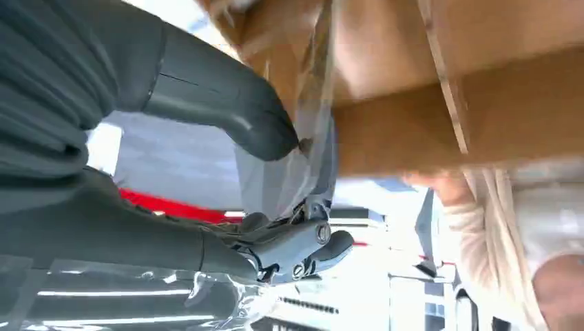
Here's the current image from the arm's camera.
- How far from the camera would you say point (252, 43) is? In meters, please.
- 0.156 m
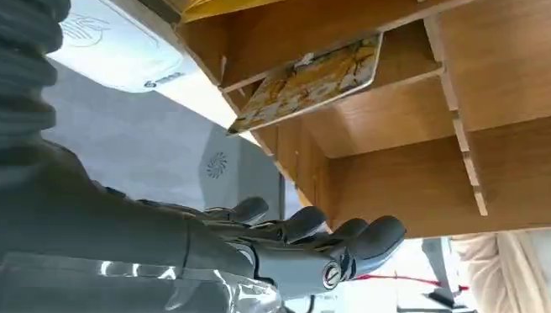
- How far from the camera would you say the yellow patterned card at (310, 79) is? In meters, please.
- 0.129 m
